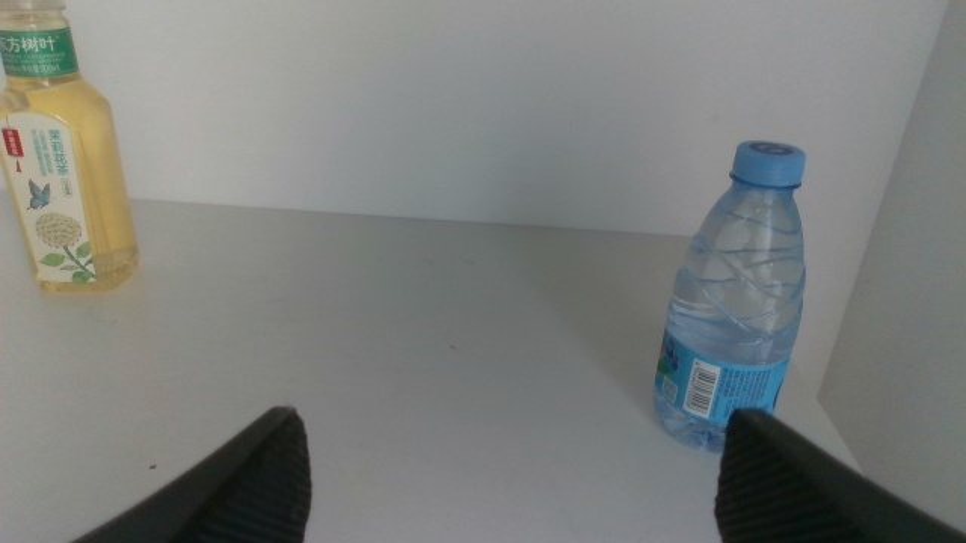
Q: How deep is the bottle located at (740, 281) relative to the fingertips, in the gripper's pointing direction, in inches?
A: 8.3 inches
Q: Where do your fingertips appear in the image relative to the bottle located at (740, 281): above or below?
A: below
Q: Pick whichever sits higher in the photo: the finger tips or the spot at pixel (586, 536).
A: the finger tips
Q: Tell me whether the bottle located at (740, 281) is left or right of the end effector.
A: right
